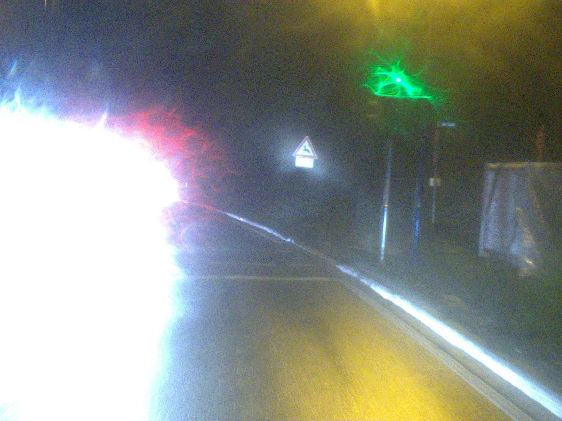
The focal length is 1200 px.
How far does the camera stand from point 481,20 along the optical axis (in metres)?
35.4

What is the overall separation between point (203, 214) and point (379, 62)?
7.86 meters

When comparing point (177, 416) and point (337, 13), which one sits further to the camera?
point (337, 13)

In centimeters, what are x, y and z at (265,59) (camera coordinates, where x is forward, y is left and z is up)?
(4070, 54, 510)

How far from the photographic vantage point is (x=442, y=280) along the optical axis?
1857 centimetres

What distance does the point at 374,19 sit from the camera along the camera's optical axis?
40257 mm

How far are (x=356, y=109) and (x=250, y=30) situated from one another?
445 centimetres

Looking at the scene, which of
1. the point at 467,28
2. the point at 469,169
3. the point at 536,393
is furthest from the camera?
the point at 467,28

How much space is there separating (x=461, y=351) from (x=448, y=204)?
20637mm

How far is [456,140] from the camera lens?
30.1 metres

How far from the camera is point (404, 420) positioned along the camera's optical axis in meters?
7.85

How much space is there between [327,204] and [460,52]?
799cm

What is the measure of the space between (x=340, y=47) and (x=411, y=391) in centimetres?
3248

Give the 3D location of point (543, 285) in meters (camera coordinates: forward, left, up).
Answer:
(13.31, -2.90, -0.82)

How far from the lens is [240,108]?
134 ft

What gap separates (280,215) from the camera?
41.0 metres

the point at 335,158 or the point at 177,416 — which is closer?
the point at 177,416

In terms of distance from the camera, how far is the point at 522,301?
42.9 feet

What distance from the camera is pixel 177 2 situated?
86.6 feet

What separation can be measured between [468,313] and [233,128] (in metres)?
27.6

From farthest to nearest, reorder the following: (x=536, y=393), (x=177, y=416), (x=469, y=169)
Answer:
(x=469, y=169)
(x=536, y=393)
(x=177, y=416)

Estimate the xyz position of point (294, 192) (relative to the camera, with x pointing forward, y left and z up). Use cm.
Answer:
(4094, -47, 60)

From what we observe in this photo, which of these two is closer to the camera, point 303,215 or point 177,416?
point 177,416
